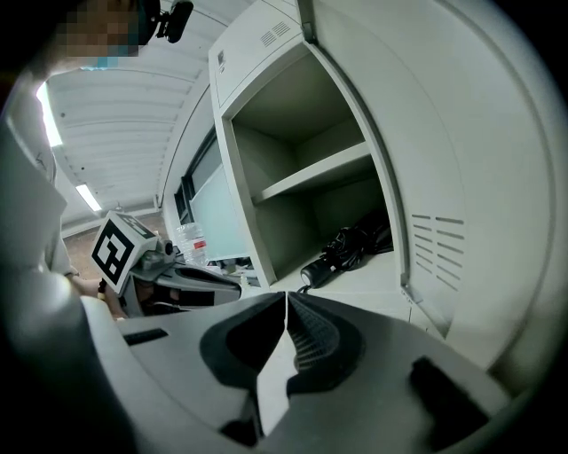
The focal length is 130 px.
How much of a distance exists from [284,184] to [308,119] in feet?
1.02

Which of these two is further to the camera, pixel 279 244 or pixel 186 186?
pixel 186 186

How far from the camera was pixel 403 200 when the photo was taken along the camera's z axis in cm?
12.2

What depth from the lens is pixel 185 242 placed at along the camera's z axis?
44.74 inches

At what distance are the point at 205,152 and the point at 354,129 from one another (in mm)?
2277

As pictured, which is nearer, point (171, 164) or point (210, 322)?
point (210, 322)

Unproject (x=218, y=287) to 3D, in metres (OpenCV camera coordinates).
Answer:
(-0.079, 0.072, 0.140)

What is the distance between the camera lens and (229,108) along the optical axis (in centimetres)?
23.7

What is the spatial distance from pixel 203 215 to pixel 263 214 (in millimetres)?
2238

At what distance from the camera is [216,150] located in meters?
1.67

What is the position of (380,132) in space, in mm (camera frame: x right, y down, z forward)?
(108, -108, 116)

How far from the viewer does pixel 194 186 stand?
2.31 metres

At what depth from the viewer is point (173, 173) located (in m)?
2.11

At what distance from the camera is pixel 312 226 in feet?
1.85

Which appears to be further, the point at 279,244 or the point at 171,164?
the point at 171,164

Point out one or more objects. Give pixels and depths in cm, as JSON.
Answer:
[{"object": "umbrella", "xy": [347, 246], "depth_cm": 23.9}]

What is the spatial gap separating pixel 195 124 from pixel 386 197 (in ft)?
7.40

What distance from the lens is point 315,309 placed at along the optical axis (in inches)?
2.86
